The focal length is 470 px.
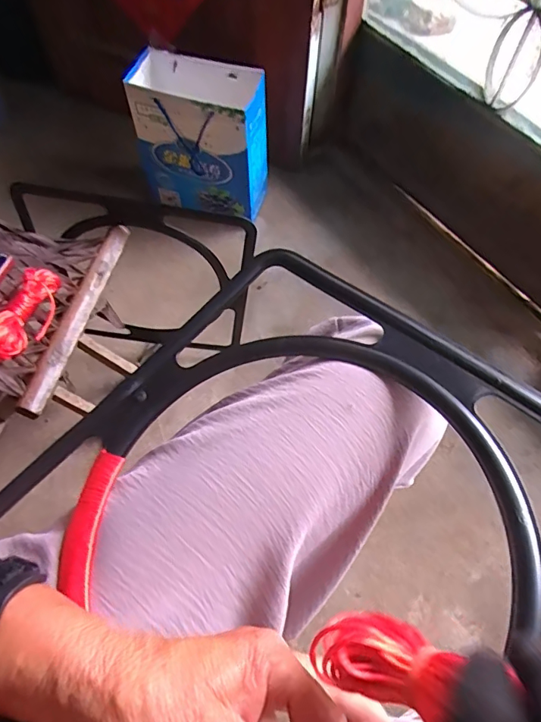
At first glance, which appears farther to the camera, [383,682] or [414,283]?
[414,283]

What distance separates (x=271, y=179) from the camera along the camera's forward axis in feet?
3.540

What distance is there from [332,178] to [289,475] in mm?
917

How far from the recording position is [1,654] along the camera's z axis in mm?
213

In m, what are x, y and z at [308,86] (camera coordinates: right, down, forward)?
(0.079, -0.564, 0.971)

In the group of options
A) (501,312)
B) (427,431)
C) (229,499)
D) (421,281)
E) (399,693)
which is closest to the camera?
(399,693)

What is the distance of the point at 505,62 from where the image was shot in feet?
2.460

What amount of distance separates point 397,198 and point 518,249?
271 mm

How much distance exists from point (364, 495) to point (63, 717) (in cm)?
19.7

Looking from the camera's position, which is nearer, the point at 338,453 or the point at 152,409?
the point at 338,453

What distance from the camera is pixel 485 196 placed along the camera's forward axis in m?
0.945

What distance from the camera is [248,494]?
0.289 m

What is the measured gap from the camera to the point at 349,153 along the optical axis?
3.413 feet

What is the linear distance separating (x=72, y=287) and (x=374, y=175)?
2.350ft

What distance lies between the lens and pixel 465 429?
0.274 meters

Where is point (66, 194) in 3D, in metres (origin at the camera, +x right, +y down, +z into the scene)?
(-0.274, -0.223, 0.633)

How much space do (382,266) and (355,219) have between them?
0.400ft

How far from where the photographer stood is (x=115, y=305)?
1065 millimetres

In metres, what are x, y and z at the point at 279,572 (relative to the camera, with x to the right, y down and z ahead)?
(0.006, 0.131, 0.293)

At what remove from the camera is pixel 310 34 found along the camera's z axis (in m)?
0.871

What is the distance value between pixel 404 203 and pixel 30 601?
101.4cm

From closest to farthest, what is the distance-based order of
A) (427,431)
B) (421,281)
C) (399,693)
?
(399,693)
(427,431)
(421,281)

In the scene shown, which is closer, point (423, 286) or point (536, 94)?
point (536, 94)
